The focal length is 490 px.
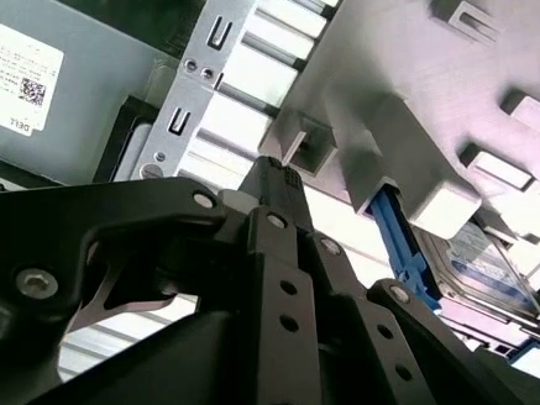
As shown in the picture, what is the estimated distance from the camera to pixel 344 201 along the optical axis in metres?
0.42

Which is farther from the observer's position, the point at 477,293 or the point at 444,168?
the point at 477,293

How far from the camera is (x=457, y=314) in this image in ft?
0.89

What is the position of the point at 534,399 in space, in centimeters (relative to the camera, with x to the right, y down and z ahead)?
(94.3, 70.5, 177.5)

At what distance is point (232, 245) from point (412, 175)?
183 mm

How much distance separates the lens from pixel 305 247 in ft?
0.42

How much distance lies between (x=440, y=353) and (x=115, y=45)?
16.0 centimetres

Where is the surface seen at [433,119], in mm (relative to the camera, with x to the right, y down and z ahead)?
(121, -62, 374)

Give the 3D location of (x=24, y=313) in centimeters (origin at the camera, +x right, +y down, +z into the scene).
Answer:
(-3.5, 1.6, 6.6)

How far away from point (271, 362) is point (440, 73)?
0.33m

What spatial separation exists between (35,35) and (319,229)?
0.29 meters

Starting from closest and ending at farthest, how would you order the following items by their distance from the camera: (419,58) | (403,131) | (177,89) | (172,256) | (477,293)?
(172,256)
(177,89)
(477,293)
(403,131)
(419,58)

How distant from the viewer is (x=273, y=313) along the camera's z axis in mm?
84

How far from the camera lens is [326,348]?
9.7 centimetres

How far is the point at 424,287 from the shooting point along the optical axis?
270 millimetres

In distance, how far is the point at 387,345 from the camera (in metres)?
0.09

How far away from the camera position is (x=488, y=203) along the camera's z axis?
41.2 centimetres

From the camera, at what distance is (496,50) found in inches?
13.78

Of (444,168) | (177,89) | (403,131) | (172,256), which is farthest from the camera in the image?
(403,131)

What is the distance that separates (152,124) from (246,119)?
0.18 m

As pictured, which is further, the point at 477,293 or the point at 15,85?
the point at 477,293

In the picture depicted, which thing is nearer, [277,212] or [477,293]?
[277,212]

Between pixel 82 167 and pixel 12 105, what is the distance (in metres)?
0.04
